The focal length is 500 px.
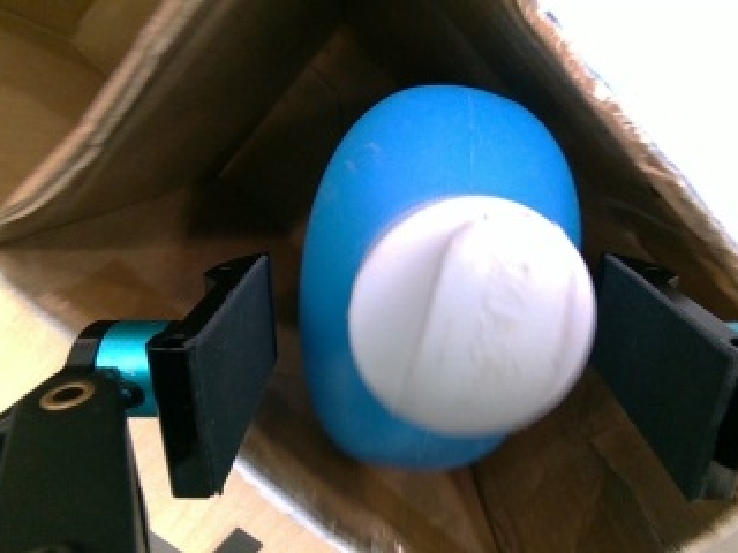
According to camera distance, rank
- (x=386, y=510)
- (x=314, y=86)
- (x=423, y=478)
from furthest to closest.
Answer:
(x=314, y=86) > (x=423, y=478) > (x=386, y=510)

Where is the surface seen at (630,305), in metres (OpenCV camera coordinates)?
(0.047, 0.005, 0.087)

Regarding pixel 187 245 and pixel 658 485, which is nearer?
pixel 658 485

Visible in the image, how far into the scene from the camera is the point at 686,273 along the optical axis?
88mm

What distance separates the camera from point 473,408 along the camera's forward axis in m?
0.09

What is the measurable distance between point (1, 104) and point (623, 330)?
16.1cm

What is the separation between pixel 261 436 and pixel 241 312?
3.5cm

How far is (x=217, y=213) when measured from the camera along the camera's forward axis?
19.7cm

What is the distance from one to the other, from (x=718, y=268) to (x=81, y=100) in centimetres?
20.6

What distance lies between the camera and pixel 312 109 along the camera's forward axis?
241 mm

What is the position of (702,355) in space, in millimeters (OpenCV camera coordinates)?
(48, 11, 69)

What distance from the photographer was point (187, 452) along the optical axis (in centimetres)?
7.2

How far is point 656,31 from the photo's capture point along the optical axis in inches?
9.21

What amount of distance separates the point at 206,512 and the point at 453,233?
0.31m

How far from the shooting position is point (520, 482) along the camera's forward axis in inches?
6.57

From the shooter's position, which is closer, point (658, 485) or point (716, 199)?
point (658, 485)

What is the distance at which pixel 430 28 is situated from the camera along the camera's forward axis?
0.13 m

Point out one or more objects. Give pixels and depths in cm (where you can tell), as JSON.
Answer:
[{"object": "blue bottle", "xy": [443, 173]}, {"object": "white cap", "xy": [473, 314], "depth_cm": 8.1}]
